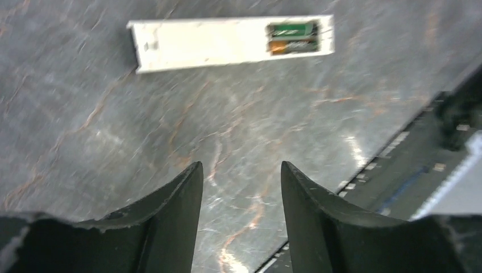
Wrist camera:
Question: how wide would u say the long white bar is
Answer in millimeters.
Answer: 30 mm

